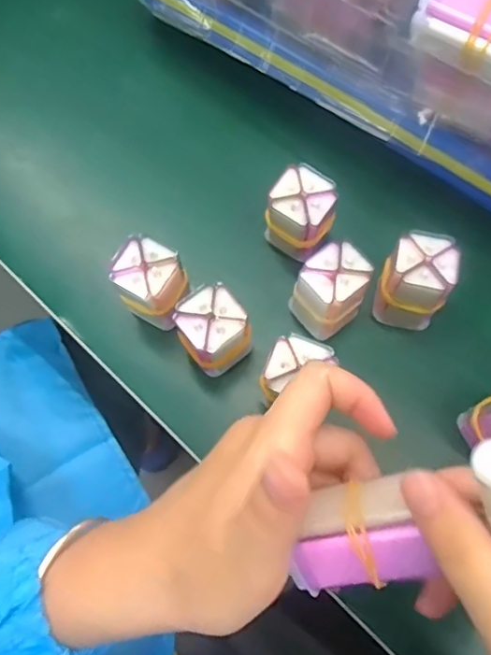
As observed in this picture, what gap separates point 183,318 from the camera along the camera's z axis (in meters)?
0.303

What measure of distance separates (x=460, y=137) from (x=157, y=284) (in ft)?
0.642

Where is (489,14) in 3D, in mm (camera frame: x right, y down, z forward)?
(108, -138, 251)

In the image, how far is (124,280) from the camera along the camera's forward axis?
313 mm

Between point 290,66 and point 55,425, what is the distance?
367 millimetres

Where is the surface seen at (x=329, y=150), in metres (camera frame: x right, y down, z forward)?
(0.067, -0.141, 0.451)

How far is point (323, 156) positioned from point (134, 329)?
21.0 cm

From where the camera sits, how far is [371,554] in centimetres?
21.1

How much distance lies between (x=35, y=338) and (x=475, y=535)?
501 mm

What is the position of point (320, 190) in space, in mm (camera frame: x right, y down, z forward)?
(42, -78, 321)

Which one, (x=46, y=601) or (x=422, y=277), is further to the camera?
(x=422, y=277)

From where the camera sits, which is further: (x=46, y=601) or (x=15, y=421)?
(x=15, y=421)

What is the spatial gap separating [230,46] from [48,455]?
14.34 inches

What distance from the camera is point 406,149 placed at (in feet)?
1.134

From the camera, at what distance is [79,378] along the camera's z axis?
555 mm

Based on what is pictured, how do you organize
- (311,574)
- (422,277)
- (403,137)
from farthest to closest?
(403,137), (422,277), (311,574)

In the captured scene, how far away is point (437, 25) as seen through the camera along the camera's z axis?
263 mm

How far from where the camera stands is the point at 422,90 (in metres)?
0.329

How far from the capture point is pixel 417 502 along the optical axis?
0.640ft

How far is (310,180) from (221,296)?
8.5cm

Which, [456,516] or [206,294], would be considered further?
[206,294]

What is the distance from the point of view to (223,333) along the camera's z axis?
300mm

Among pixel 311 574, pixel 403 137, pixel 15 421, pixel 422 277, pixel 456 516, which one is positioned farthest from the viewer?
pixel 15 421
